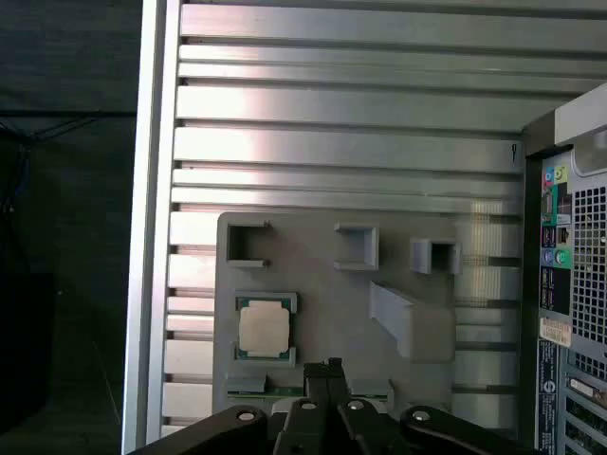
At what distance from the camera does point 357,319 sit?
34.3 centimetres

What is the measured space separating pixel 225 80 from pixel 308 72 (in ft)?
0.262

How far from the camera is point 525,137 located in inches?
13.19

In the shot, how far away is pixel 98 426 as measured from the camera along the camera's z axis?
3.849ft

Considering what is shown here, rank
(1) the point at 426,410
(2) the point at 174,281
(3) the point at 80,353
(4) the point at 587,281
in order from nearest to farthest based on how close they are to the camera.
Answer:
1. (1) the point at 426,410
2. (4) the point at 587,281
3. (2) the point at 174,281
4. (3) the point at 80,353

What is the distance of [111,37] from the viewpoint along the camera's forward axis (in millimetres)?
1239

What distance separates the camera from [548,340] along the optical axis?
0.324m

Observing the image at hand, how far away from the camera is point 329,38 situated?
35.7cm

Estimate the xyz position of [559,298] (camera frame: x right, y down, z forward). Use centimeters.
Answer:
(21.1, 5.5, 30.6)

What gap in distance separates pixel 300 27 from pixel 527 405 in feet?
1.330

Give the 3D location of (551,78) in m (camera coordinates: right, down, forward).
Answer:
(0.238, -0.146, 0.354)

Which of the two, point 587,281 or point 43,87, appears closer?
point 587,281

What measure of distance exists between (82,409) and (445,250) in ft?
4.270

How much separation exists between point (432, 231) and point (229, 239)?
0.184 meters

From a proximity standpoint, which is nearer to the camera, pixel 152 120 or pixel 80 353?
pixel 152 120

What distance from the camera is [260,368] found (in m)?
0.341

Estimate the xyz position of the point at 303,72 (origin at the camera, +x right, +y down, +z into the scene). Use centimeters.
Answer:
(0.1, -15.1, 35.6)

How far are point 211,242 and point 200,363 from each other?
0.113m

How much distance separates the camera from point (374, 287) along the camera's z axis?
0.339 metres

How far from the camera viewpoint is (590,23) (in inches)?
14.03

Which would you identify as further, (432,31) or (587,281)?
(432,31)

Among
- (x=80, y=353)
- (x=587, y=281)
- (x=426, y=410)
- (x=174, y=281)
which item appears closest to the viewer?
(x=426, y=410)

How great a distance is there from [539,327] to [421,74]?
0.254 m
